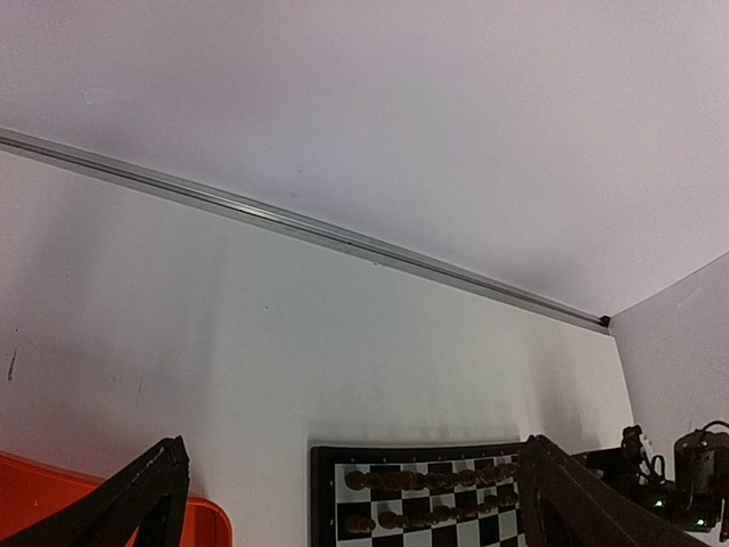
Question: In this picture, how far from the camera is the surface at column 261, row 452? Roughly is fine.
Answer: It's about 27cm away.

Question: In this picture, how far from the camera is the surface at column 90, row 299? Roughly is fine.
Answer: It's about 26cm away.

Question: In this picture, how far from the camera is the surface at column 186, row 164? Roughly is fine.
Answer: It's about 36cm away.

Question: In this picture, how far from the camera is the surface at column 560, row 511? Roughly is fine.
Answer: It's about 7cm away.

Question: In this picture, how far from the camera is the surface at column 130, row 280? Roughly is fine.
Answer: It's about 28cm away.

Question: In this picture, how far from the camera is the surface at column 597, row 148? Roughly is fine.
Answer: It's about 34cm away.

